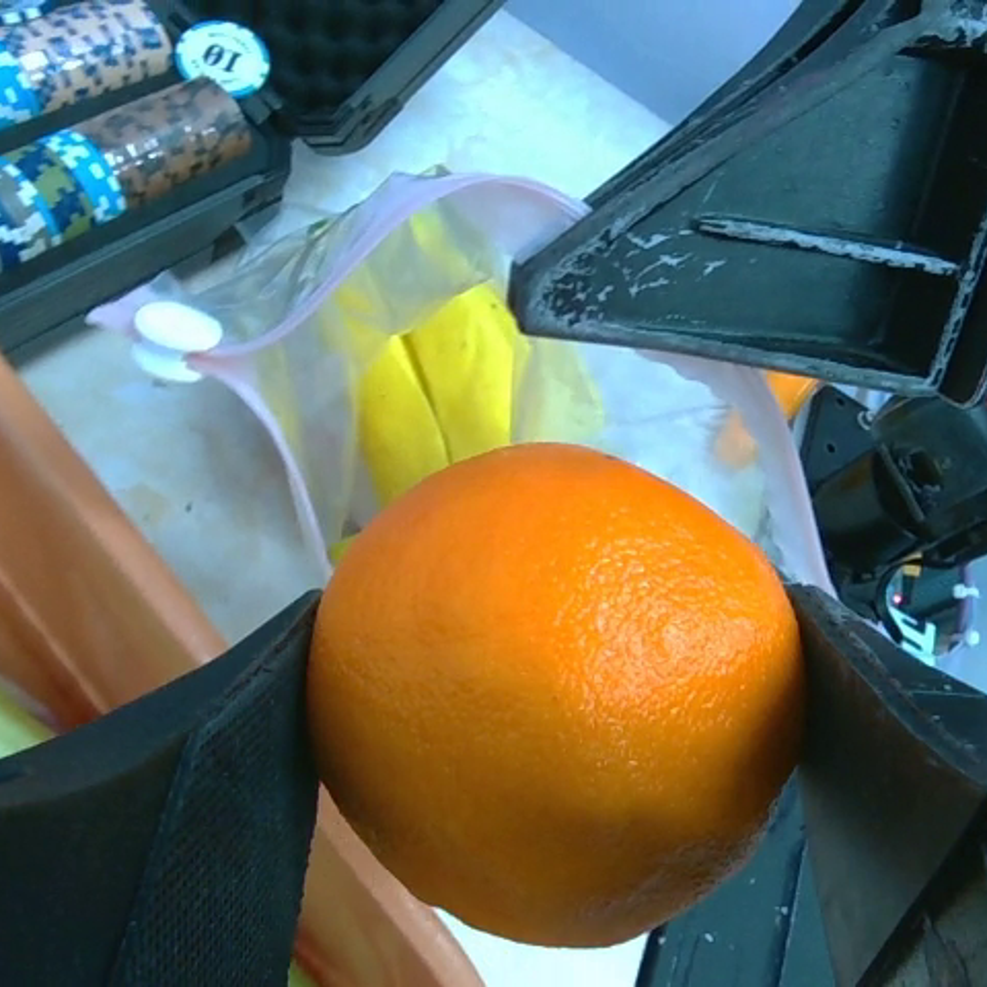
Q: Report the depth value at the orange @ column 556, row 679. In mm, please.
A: 106 millimetres
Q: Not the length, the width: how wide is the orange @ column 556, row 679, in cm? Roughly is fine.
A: 7 centimetres
